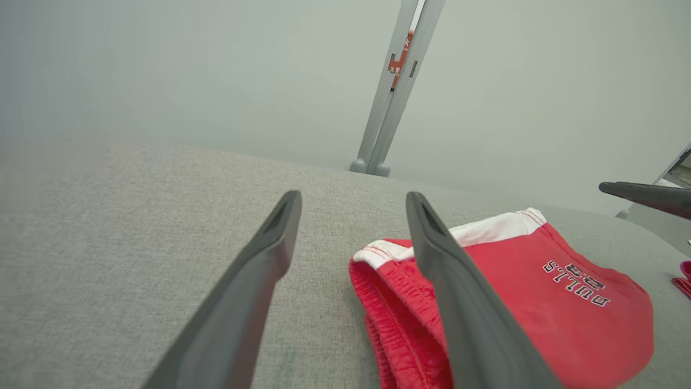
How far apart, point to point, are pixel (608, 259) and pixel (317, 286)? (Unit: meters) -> 0.403 meters
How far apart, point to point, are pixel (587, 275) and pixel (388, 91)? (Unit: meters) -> 0.483 meters
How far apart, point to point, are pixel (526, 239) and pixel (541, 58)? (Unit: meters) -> 0.511 meters
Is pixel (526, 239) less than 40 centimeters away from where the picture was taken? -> yep
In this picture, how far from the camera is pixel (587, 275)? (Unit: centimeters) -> 26.9 centimeters
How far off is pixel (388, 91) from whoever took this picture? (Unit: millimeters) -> 604 millimeters
